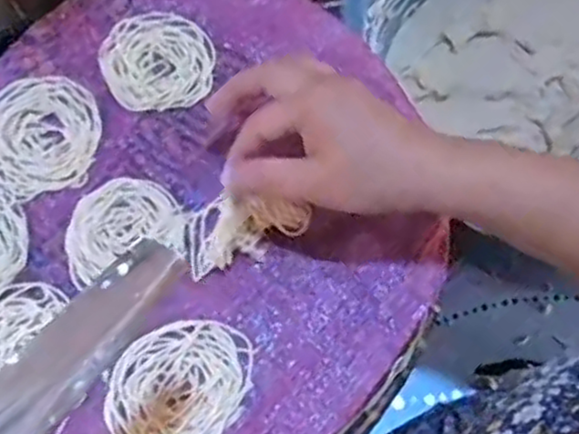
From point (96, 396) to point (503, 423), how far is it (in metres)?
0.225

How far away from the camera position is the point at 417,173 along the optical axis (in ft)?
1.216

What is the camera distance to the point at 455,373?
617mm

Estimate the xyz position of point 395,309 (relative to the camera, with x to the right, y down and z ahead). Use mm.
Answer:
(62, 55, 423)

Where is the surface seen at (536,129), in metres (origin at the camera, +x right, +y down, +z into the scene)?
(0.225, -0.080, 0.649)

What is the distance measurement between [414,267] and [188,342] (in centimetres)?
14.0

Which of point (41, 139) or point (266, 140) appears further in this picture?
point (41, 139)

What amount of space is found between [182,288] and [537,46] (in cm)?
43.0

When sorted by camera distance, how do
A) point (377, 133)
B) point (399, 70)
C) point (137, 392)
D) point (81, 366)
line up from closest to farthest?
point (81, 366), point (377, 133), point (137, 392), point (399, 70)

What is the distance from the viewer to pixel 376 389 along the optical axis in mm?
407

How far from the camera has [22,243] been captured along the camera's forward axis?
45.3 cm

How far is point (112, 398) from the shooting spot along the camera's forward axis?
40.9 cm

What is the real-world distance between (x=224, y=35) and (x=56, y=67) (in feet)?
0.375

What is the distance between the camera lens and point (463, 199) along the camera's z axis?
0.374 meters

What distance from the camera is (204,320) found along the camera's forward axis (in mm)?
430

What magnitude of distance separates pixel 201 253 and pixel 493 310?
0.311 m

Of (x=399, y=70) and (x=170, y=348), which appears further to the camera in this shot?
(x=399, y=70)

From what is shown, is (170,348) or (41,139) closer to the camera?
(170,348)

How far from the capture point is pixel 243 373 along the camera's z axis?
41.6 centimetres

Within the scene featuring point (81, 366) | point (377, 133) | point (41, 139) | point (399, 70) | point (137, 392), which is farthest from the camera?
point (399, 70)

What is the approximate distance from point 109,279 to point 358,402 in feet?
0.685

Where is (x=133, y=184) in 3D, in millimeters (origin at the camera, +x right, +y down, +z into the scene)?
(-98, -20, 464)

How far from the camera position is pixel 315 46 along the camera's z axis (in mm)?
492
